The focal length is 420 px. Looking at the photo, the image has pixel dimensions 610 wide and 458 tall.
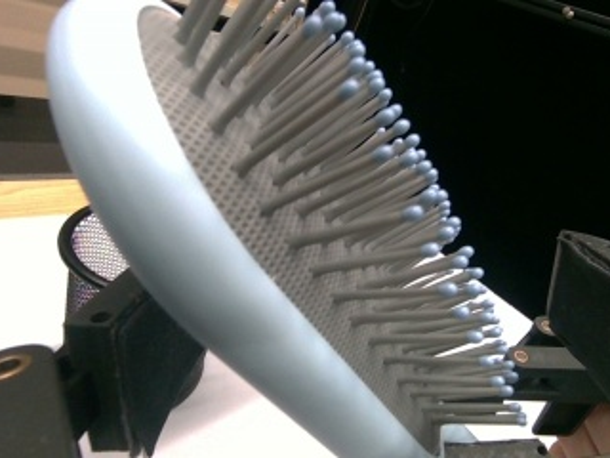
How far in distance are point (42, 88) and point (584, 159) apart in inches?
59.71

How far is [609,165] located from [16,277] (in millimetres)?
1166

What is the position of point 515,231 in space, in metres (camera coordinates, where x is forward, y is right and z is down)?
(1.171, 0.620, 0.009)

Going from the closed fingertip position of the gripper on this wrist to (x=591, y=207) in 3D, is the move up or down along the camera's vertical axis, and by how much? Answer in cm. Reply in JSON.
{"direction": "up", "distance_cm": 6.4}

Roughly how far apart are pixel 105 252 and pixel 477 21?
129.6 cm

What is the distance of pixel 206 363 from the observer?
28.9cm

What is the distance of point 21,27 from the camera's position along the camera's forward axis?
1.144 meters

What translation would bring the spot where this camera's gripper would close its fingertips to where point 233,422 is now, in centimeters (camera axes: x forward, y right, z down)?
(14.4, -6.2, 11.1)

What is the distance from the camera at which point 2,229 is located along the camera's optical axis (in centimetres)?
33.8

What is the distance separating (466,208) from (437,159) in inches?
7.81

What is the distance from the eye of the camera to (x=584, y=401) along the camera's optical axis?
0.148m

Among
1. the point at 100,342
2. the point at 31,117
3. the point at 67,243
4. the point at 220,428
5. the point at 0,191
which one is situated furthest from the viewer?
the point at 31,117

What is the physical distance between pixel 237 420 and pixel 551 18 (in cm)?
118.7

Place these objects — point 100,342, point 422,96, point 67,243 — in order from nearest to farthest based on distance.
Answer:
point 100,342, point 67,243, point 422,96

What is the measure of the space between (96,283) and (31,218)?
0.723 ft

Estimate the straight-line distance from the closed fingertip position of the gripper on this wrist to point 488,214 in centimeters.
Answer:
124.8

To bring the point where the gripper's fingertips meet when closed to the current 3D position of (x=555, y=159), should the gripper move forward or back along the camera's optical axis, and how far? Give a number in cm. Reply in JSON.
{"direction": "forward", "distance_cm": 94.3}

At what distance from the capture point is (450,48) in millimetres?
1279

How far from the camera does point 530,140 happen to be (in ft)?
3.613

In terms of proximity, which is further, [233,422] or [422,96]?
[422,96]

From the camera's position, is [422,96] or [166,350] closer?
[166,350]

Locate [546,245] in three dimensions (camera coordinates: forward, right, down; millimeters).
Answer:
(1104, 675, 46)

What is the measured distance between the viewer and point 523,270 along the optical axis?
1.166m

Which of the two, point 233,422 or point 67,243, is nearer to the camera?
point 67,243

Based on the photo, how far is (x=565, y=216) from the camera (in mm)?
1054

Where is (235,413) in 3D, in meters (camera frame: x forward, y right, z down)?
(0.262, -0.043, 0.115)

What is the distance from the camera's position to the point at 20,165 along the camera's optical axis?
1.510m
